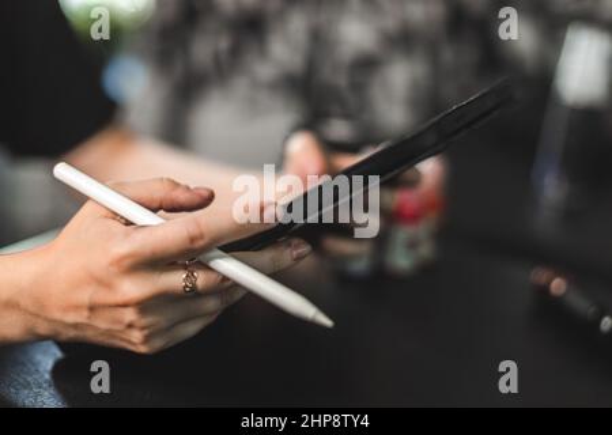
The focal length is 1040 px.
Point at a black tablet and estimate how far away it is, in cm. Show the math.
Pixel: (395, 158)
Endpoints: (226, 250), (512, 87)
Apparent size = sqrt((512 - 226)^2 + (250 - 87)^2) = 329 px
Actual size ≈ 17.9 cm
Depth = focal length * actual size / apparent size = 1040 * 17.9 / 329 = 56.6 cm
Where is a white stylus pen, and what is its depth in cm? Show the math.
Pixel: (208, 258)
Endpoints: (53, 169), (331, 324)
Apparent size = sqrt((331 - 53)^2 + (324 - 169)^2) = 318 px
Actual size ≈ 16.7 cm
Depth = focal length * actual size / apparent size = 1040 * 16.7 / 318 = 54.6 cm
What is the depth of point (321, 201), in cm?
54.9
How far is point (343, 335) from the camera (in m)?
0.70
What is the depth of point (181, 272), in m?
0.55
